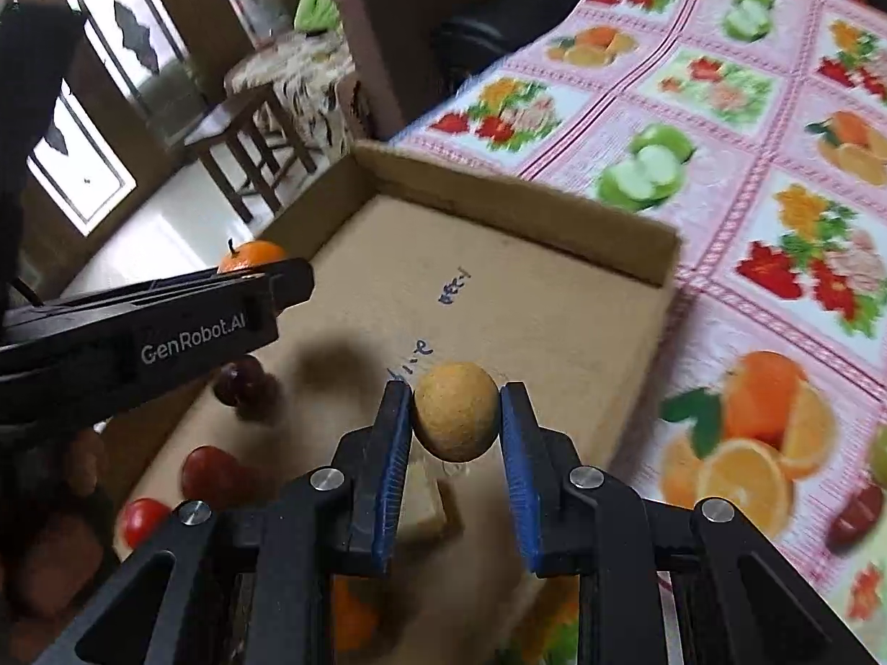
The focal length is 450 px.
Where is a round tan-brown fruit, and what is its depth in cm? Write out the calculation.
Position in the image: (458, 397)
Edge pixels: (456, 362), (456, 462)
Size in the image = 462 - 362 = 100 px
True size: about 2.6 cm
Distance = focal length * true size / size in the image = 450 * 2.6 / 100 = 11.7 cm
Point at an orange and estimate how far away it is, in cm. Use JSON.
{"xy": [742, 472], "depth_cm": 13.8}
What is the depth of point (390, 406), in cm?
10.5
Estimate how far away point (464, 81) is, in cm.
129.8
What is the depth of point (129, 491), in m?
0.19
